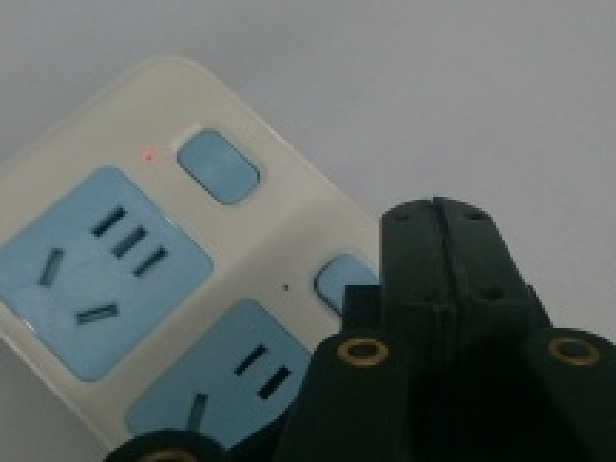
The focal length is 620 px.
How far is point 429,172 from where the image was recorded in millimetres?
176

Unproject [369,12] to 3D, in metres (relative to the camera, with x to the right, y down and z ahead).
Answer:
(0.019, -0.068, 0.190)

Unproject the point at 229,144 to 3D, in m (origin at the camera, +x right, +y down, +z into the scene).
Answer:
(-0.017, -0.020, 0.142)

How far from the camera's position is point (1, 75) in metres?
0.176

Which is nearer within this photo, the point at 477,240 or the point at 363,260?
the point at 477,240

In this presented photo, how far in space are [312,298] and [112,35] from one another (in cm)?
10.2

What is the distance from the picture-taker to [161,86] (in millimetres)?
145

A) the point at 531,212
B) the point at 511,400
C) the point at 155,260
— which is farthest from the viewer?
the point at 531,212

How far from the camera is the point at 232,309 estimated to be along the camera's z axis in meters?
0.130

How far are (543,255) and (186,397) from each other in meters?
0.105

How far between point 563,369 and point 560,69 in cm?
15.0

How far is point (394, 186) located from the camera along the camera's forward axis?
17.5 cm

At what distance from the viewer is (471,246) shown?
89 mm

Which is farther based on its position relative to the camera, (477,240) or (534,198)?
(534,198)

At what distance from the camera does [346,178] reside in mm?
175

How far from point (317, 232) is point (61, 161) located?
0.057m

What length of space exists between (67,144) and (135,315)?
0.041 meters

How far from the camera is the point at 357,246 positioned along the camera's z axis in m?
0.140

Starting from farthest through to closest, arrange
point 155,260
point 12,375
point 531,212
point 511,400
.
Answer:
point 531,212
point 12,375
point 155,260
point 511,400

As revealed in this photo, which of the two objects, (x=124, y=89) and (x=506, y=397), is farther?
(x=124, y=89)

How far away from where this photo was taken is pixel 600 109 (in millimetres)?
186

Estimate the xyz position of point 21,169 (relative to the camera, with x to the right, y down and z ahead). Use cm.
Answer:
(-6.0, -1.3, 13.7)

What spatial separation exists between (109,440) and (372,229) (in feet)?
0.225
